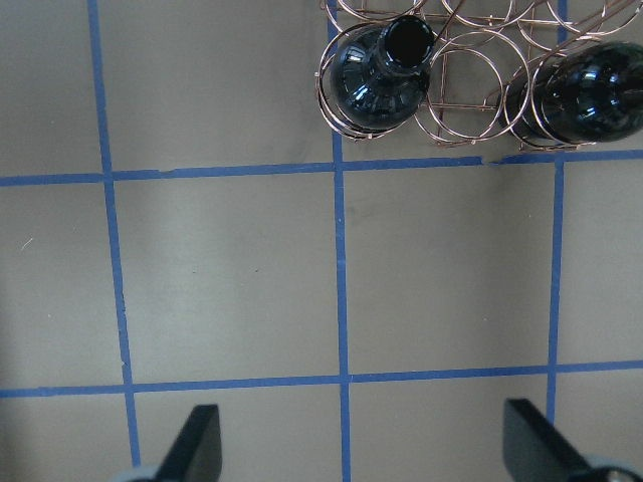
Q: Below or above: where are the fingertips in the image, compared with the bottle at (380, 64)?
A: below
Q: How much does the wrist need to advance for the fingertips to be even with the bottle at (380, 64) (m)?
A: ~0.113 m
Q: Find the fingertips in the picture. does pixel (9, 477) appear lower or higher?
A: lower
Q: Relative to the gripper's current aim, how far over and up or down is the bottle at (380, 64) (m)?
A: right: 0.019 m, then up: 0.148 m
